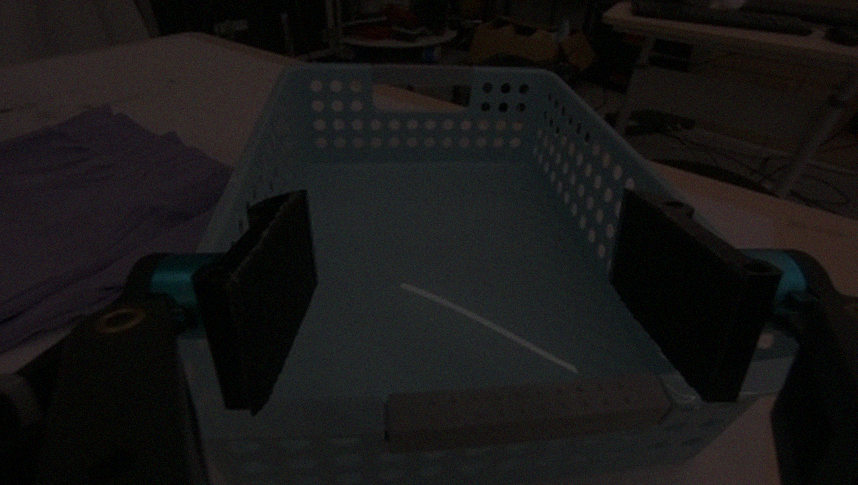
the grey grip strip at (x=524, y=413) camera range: 12.8 cm
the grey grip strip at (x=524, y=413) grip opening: 1.6 cm
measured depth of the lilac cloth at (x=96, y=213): 28.0 cm
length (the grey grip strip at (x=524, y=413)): 8.8 cm
